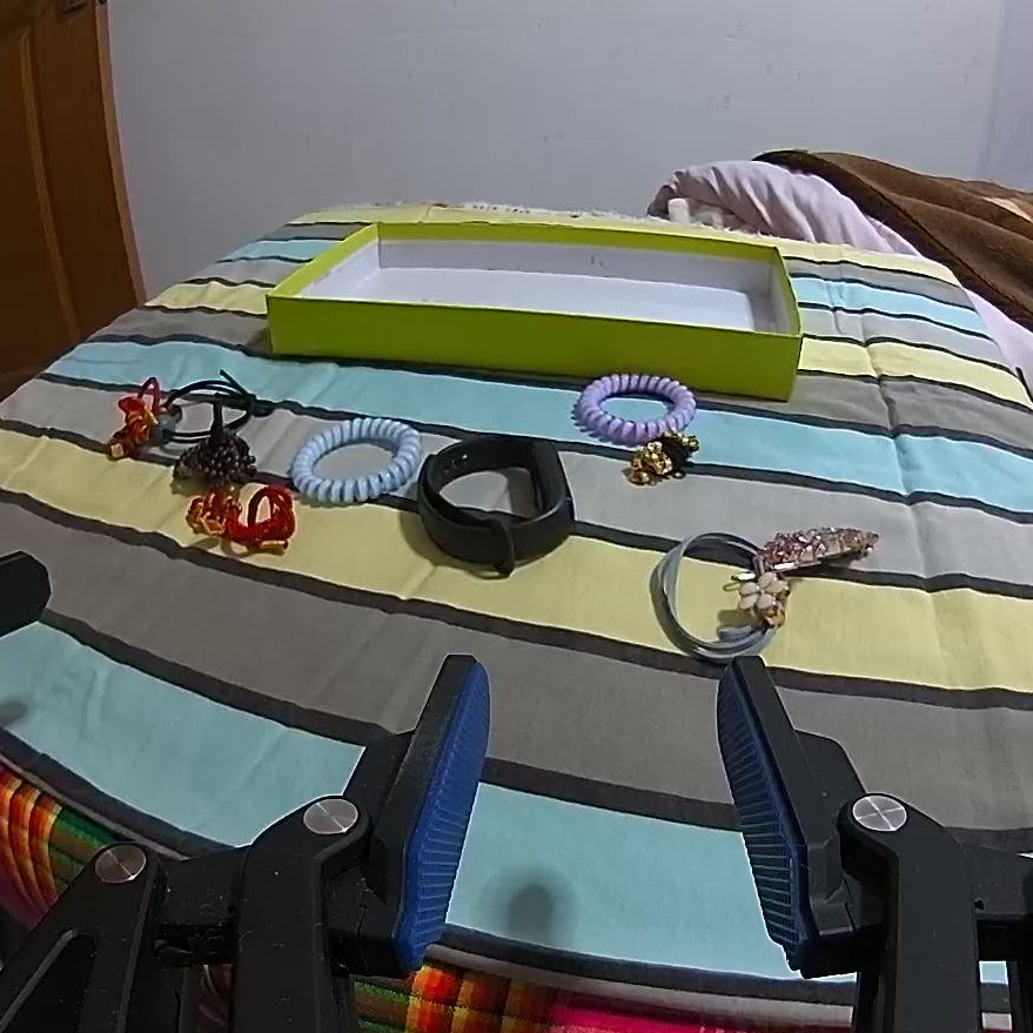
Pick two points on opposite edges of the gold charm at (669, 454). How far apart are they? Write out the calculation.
Actual span ≈ 2.9 cm
Endpoints: (628, 466), (697, 447)
Span in pixels = √((697 - 628)² + (466 - 447)²) = 72 px
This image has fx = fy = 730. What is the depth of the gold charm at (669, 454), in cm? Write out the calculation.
Distance from the camera = focal length · actual span / span in pixels = 730 · 2.9 / 72 = 29.4 cm
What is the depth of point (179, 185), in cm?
117.3
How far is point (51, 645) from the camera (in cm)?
19.0
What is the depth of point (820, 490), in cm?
28.0
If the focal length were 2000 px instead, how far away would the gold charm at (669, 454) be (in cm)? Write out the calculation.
Distance from the camera = focal length · actual span / span in pixels = 2000 · 2.9 / 72 = 80.6 cm
